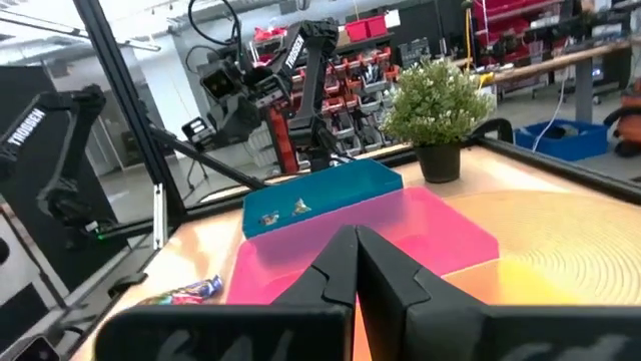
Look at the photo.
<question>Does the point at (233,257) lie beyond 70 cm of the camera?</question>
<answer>no</answer>
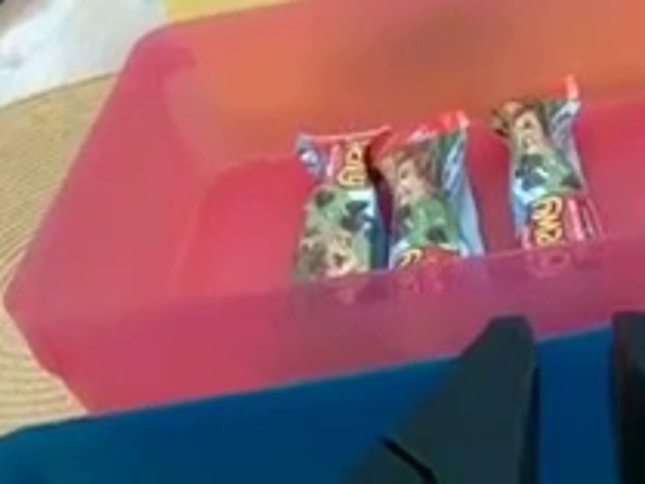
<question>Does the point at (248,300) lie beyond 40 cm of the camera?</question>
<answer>no</answer>
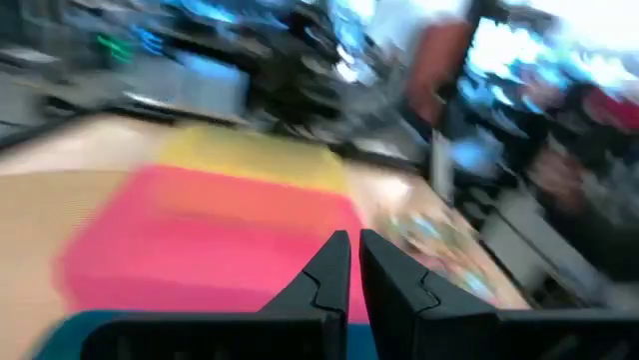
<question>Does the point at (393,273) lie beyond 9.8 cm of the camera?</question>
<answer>no</answer>
